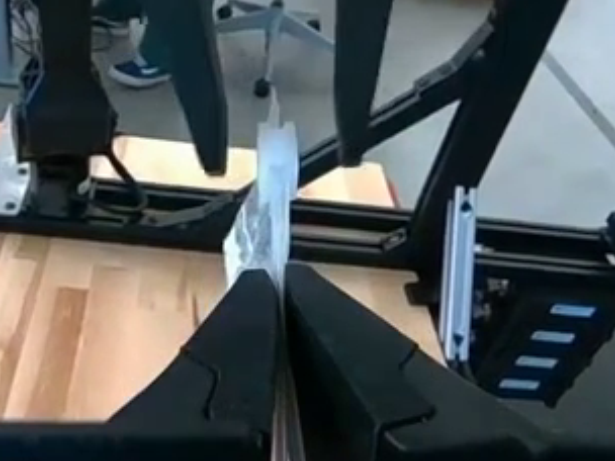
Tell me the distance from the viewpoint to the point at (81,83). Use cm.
51 centimetres
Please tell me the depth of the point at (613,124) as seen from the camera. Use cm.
275 centimetres
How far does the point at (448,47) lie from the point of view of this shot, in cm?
294 centimetres
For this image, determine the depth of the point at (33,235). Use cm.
60 centimetres
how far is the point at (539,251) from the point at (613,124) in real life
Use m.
2.26 metres
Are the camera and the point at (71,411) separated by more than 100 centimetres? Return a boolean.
false
